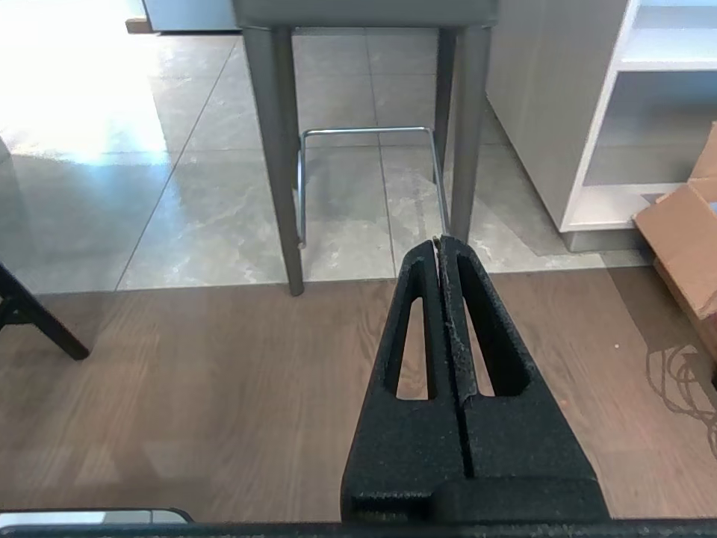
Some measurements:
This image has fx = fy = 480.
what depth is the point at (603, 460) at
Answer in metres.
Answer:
0.77 m
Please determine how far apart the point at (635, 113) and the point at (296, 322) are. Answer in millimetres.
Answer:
1039 mm
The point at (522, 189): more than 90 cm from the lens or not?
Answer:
yes
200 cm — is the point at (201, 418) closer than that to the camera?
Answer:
yes
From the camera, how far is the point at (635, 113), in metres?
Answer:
1.23 m
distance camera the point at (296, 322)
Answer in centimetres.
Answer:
102 cm
